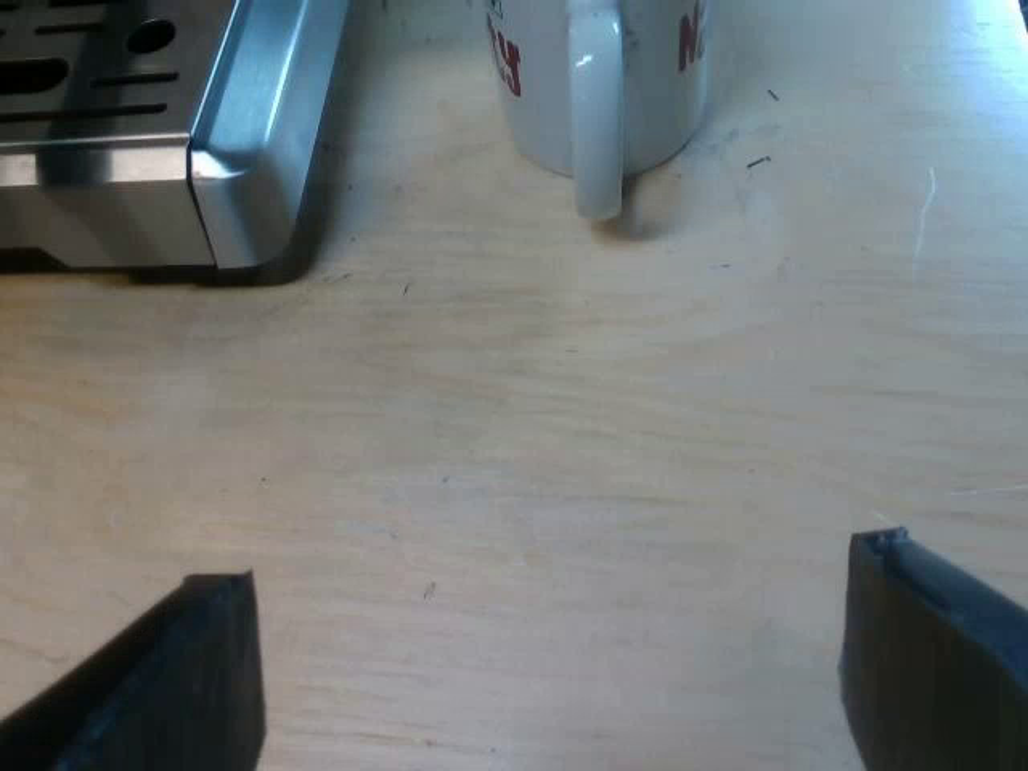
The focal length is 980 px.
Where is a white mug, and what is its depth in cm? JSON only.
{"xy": [593, 81], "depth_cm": 30.1}
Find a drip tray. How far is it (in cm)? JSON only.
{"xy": [240, 145], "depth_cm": 33.0}
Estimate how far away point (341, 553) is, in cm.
30.6
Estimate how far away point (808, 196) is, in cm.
35.9
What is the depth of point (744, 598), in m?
0.284
